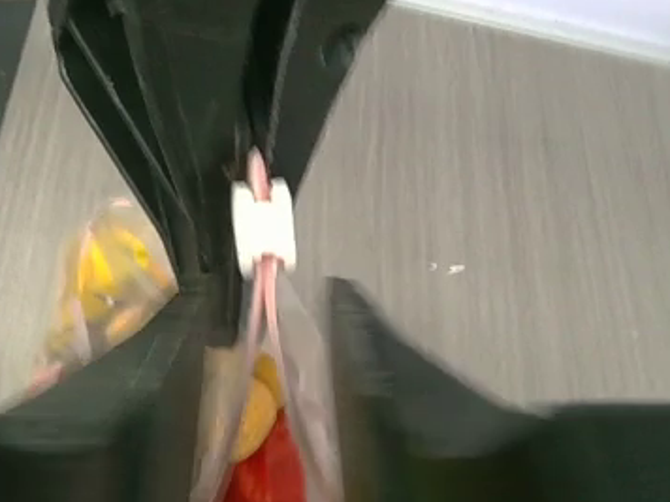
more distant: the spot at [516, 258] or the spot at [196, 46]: spot at [516, 258]
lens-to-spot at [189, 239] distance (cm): 15.3
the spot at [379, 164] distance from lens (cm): 56.3
